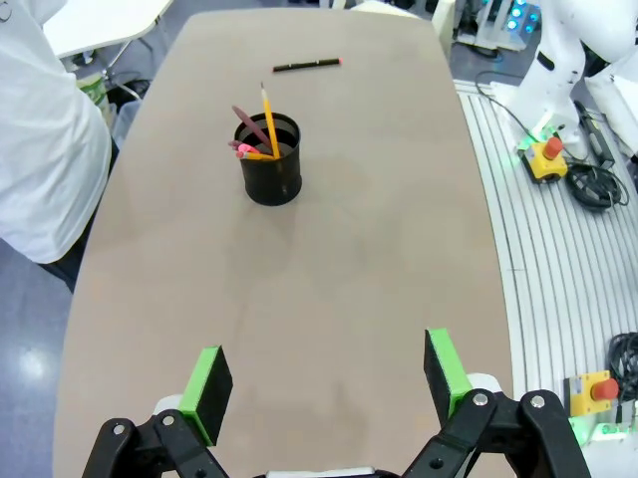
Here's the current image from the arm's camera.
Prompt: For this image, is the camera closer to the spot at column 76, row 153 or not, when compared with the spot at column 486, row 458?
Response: no

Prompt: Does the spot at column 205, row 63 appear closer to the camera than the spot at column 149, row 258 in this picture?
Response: no

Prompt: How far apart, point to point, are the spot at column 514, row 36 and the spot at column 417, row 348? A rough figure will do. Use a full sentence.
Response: As the crow flies, the spot at column 514, row 36 to the spot at column 417, row 348 is 2.92 m.

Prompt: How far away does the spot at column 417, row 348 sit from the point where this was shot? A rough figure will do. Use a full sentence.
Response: The spot at column 417, row 348 lies at roughly 0.42 m from the camera.

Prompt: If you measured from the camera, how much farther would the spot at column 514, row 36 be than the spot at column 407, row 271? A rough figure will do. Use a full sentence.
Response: The offset in depth of the spot at column 514, row 36 relative to the spot at column 407, row 271 is 1.77 m.

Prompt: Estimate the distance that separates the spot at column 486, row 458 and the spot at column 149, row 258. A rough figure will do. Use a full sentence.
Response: The estimated distance from the spot at column 149, row 258 to the spot at column 486, row 458 is 0.51 m.

